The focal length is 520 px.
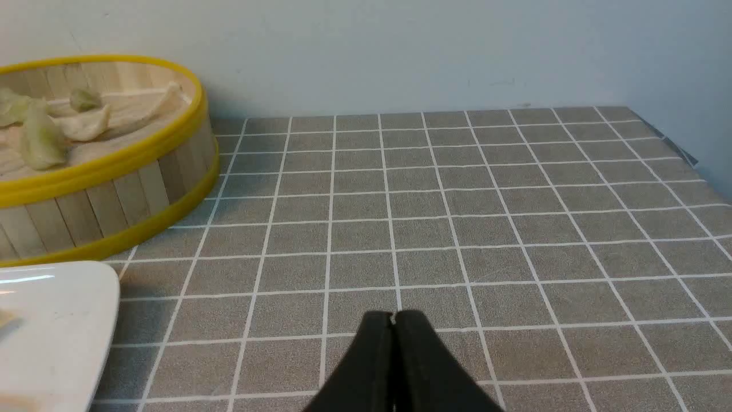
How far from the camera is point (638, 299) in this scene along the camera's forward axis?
322 millimetres

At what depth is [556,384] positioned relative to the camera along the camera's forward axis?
27.2 cm

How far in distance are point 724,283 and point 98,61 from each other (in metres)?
0.541

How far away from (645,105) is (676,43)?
0.217 ft

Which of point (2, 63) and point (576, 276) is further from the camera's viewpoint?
point (2, 63)

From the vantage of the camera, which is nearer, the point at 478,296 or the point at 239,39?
the point at 478,296

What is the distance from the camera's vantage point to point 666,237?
37.0 centimetres

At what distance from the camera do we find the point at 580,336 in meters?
0.298

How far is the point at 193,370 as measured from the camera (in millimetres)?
282

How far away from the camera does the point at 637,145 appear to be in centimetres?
47.9

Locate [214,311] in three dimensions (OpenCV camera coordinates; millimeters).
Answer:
(-93, 62, 319)

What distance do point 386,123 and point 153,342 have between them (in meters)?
0.315

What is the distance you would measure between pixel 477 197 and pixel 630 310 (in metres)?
0.143

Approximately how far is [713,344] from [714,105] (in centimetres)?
55.8

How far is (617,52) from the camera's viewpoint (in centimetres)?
51.6

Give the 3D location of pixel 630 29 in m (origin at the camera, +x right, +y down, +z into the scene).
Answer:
(0.255, -0.175, 0.503)

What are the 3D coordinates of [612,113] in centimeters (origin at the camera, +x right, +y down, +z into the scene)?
(25.2, -9.9, 53.2)

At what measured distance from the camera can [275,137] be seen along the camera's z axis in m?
0.509

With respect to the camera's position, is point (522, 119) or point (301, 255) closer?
point (301, 255)

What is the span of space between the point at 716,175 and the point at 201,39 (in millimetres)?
588

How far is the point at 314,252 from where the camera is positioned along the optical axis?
1.191 feet
